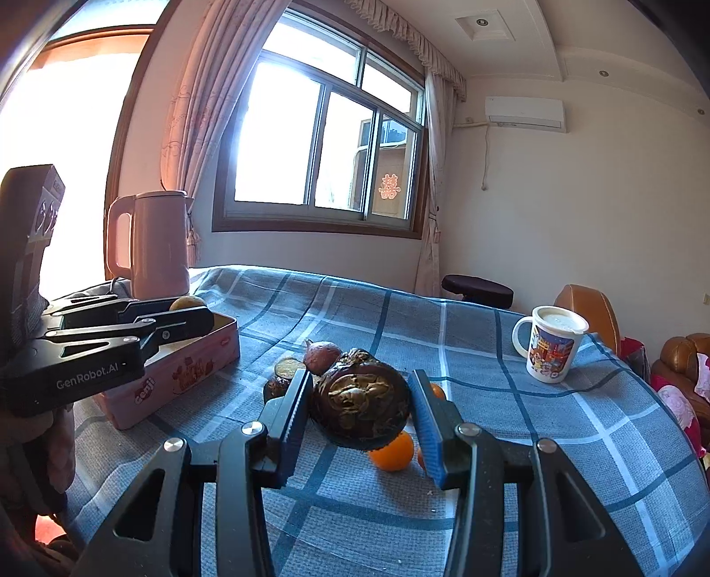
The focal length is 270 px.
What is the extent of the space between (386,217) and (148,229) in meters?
1.934

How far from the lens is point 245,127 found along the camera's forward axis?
1.120 metres

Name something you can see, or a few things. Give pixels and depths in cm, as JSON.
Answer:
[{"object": "purple fruit", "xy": [322, 355], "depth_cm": 27.7}]

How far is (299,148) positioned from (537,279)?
212.9 cm

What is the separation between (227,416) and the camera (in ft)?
0.720

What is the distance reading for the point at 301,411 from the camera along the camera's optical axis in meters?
0.094

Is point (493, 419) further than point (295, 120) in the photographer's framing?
No

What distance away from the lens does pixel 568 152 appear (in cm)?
154.7

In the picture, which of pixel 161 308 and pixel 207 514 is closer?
pixel 207 514

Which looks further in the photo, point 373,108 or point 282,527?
point 373,108

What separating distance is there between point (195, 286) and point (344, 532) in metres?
0.585

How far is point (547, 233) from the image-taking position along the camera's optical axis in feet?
6.137

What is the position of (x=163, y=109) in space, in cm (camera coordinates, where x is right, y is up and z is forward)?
(-84.9, 85.9, 72.2)

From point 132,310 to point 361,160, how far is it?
200.6cm

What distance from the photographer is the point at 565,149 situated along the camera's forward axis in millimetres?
1559

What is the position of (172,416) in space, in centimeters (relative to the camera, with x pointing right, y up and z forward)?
(-17.6, -10.5, 19.9)

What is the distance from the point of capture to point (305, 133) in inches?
55.44

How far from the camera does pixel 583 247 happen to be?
165.7cm
